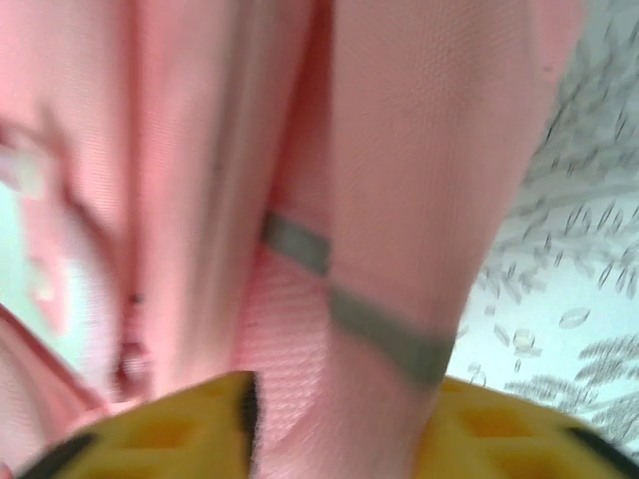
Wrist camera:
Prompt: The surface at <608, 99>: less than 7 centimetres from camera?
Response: no

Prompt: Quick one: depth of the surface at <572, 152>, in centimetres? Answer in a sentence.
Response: Relative to the camera, the surface at <572, 152> sits at a depth of 11.0 centimetres.

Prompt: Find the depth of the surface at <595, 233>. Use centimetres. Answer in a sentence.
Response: Along the camera's viewing axis, the surface at <595, 233> is 11.2 centimetres out.

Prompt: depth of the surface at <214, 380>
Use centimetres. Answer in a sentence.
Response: Measured from the camera, the surface at <214, 380> is 8.5 centimetres away.

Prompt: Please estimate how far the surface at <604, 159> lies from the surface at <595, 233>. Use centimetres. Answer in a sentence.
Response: The surface at <595, 233> lies at a distance from the surface at <604, 159> of about 2.1 centimetres.

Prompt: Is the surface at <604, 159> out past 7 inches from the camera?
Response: no

